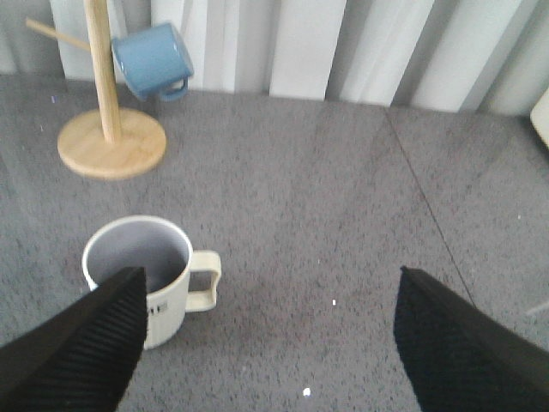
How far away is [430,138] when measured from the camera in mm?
691

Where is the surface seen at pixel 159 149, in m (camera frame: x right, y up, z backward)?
(-0.147, 0.061, -0.558)

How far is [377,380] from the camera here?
1.330ft

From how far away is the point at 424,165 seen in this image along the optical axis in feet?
2.105

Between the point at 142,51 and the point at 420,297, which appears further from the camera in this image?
the point at 142,51

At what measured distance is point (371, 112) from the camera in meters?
0.714

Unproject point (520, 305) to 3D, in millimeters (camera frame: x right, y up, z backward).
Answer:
(288, -127, -494)

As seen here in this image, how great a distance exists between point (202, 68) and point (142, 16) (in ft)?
0.356

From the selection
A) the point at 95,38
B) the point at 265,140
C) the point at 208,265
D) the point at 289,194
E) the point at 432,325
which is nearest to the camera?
the point at 432,325

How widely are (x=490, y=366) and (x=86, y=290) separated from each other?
1.362 ft

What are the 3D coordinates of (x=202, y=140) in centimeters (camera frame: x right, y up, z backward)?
(-9.8, 7.9, -59.7)

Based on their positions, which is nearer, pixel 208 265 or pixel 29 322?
pixel 208 265

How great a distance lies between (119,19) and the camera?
61.7cm

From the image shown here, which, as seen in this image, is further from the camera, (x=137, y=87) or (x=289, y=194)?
(x=289, y=194)

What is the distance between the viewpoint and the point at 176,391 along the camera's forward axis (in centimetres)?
36.7

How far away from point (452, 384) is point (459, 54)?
700 millimetres

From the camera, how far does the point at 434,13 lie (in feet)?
2.100

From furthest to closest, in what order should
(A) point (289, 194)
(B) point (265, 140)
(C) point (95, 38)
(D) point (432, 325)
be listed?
(B) point (265, 140), (A) point (289, 194), (C) point (95, 38), (D) point (432, 325)

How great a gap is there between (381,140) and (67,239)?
46.4 cm

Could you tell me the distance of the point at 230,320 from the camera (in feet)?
1.385

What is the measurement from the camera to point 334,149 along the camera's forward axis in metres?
0.631

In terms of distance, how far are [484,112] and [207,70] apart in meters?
0.504

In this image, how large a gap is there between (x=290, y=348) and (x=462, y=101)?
56.0 centimetres
